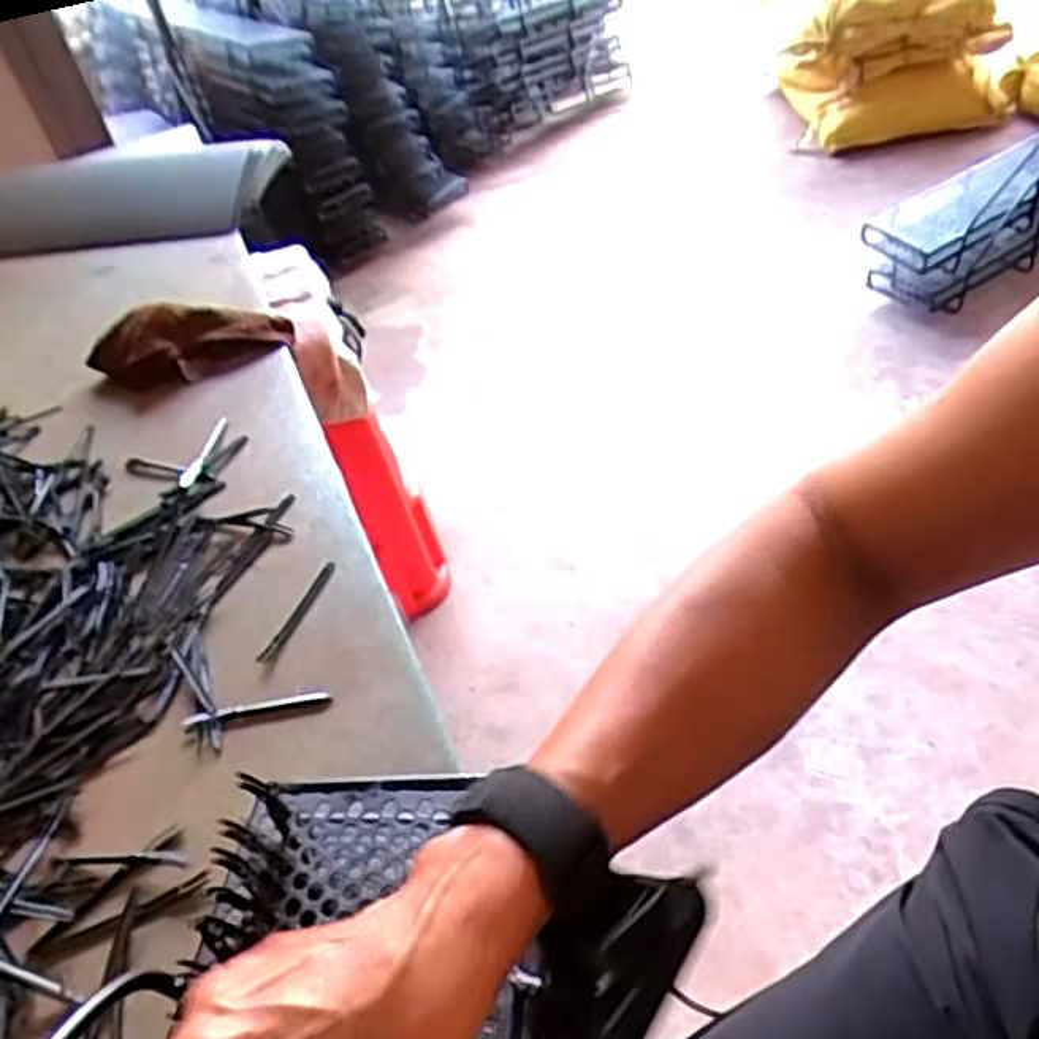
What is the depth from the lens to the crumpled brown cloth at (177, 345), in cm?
84.2
